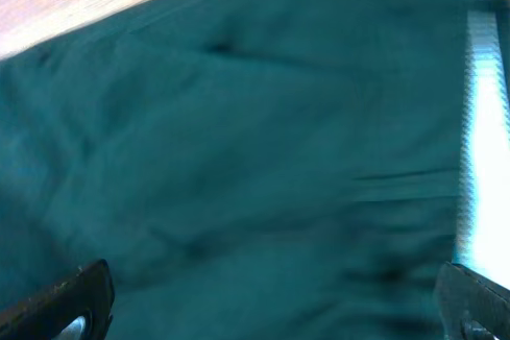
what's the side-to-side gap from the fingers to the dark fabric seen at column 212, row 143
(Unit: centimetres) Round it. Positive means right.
-4
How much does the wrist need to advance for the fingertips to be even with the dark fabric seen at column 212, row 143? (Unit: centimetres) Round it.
12
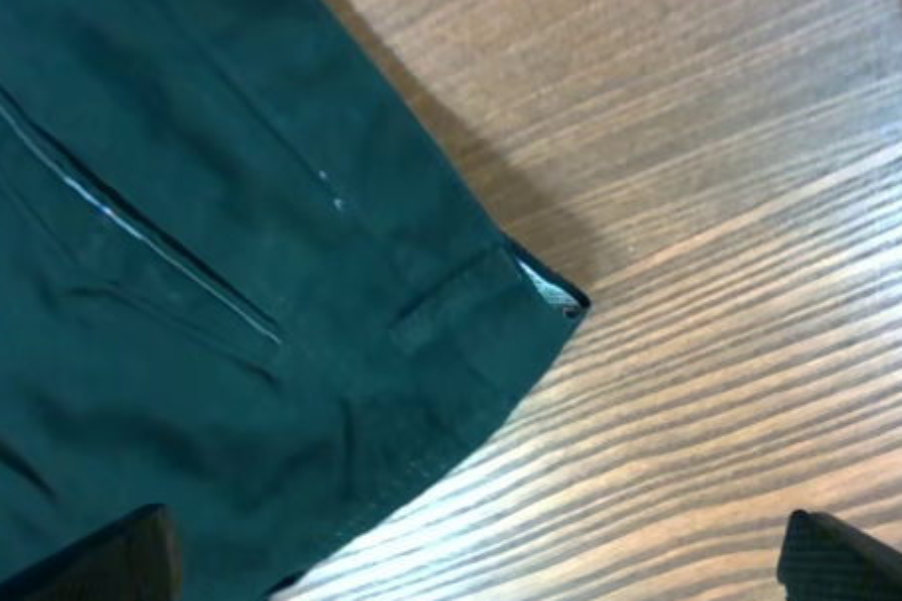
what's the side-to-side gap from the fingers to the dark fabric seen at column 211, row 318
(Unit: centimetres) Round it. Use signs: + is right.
-10
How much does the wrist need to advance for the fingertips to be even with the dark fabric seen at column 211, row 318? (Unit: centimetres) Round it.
13
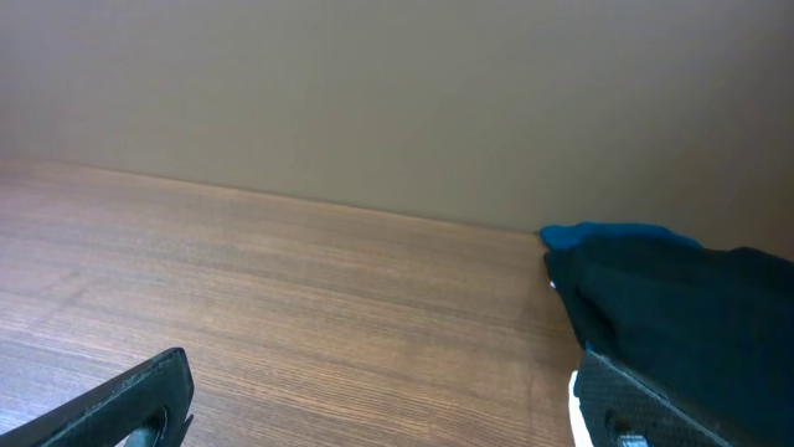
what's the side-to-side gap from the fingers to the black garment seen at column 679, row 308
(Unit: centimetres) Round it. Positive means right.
22
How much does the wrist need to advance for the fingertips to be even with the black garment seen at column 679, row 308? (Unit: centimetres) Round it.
19
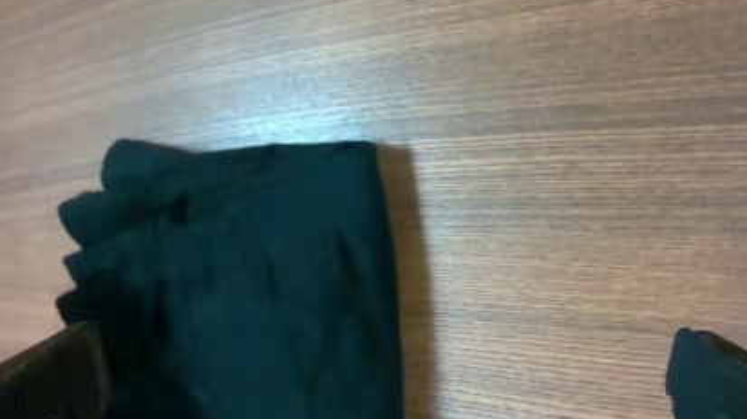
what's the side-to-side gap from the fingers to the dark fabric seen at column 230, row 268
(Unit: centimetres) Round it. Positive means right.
-11
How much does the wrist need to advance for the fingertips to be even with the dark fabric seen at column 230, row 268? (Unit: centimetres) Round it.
24
